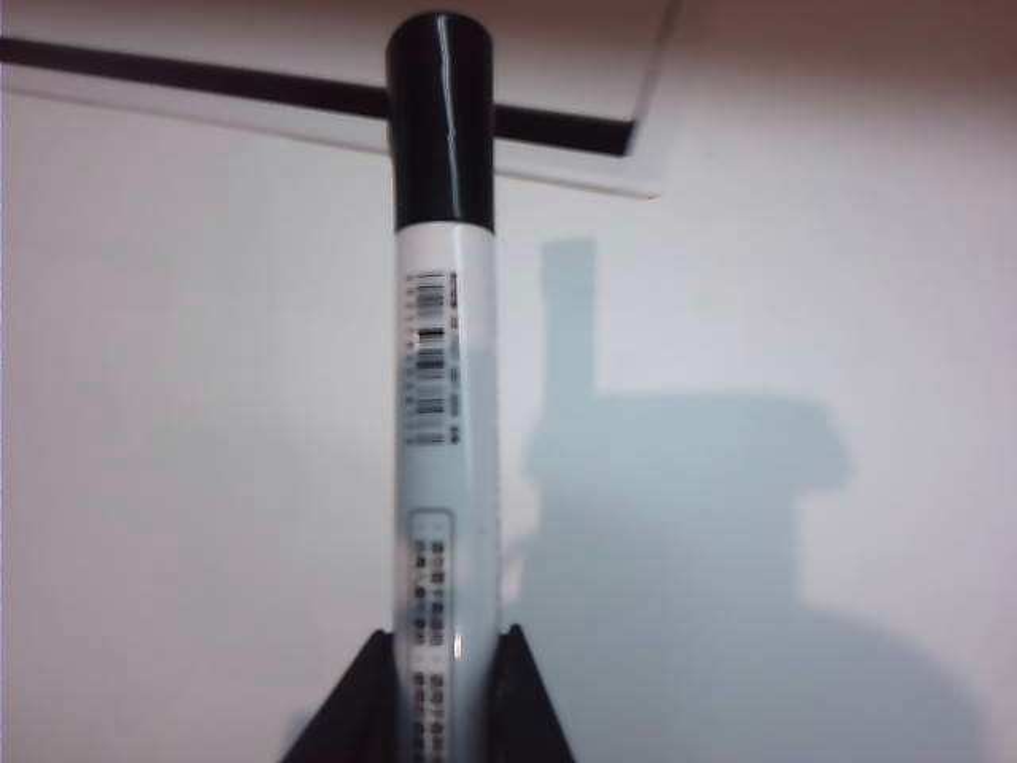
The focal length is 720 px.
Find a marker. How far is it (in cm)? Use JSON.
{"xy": [444, 383], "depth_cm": 9.5}
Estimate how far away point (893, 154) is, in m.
0.22
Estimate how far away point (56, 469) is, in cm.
24.2
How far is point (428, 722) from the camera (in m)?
0.09
